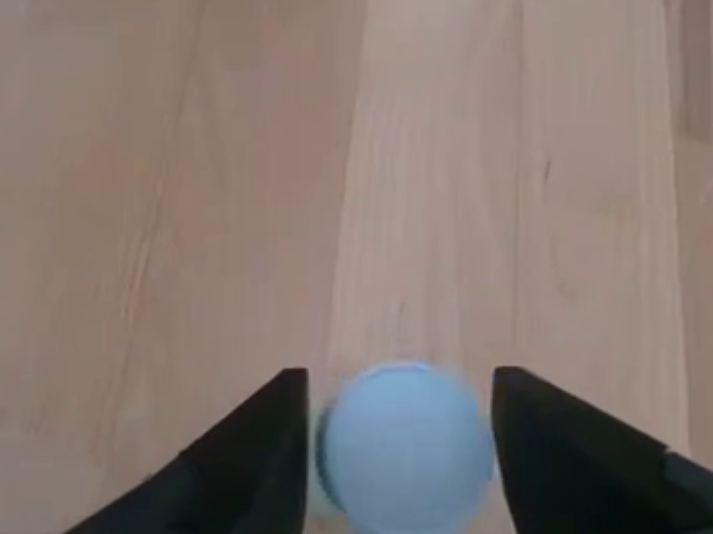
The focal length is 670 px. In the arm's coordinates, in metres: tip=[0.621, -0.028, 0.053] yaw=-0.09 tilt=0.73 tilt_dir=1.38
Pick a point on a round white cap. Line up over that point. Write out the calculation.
Round white cap: at (403, 455)
Where the gripper would land: (410, 403)
Gap right in the image ≈ -0.004 m
Gap up in the image ≈ -0.010 m
Image right, in the arm's axes = (cos(yaw), sin(yaw)) = (cos(-0.09), sin(-0.09)) = (0.996, -0.090)
Image up, in the arm's axes = (-sin(yaw), cos(yaw)) = (0.090, 0.996)
Move = gap right × image right + gap up × image up = -0.004 × (0.996, -0.090) + (-0.010) × (0.090, 0.996) = (-0.005, -0.010) m
Target = tip + move = (0.621, -0.028) + (-0.005, -0.010) = (0.616, -0.038) m
Length of the move = √((-0.005)² + (-0.010)²) = 0.011 m
Lined up before moving (within 0.02 m)? 0.011 < 0.02, so yes
